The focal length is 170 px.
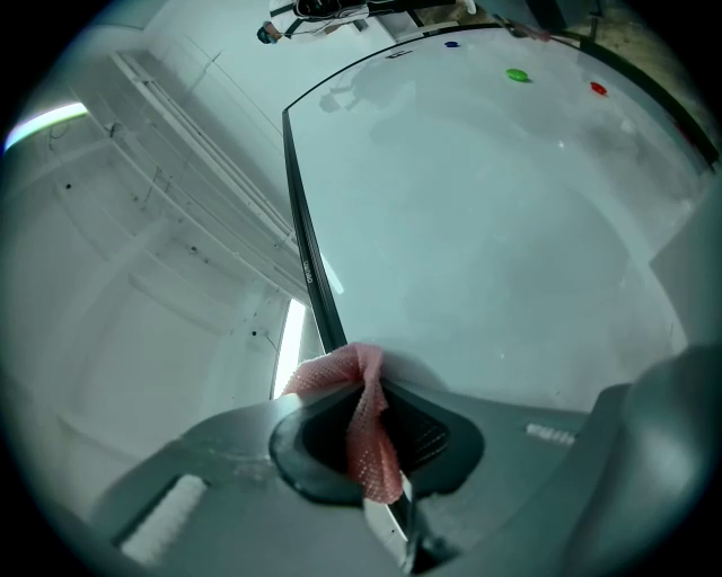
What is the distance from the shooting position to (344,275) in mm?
124

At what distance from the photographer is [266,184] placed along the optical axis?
5.634ft

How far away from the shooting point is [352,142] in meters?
0.14

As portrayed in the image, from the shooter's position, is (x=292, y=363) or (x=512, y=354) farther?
(x=292, y=363)

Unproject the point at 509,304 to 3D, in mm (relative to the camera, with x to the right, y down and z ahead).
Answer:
(92, 8, 90)

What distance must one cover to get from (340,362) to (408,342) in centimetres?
4.5

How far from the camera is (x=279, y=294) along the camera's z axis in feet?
8.05

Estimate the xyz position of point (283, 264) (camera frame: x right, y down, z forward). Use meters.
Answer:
(-1.128, -0.385, 2.215)

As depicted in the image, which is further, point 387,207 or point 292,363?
point 292,363

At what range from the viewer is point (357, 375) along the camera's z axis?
0.09 meters

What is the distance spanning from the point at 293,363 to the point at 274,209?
160.1cm

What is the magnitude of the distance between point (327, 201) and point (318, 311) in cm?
9.8

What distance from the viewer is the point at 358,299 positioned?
0.390 feet

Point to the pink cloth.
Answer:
(367, 428)

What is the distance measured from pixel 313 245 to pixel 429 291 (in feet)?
0.32

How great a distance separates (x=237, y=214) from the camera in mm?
1702

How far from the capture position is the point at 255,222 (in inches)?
71.95
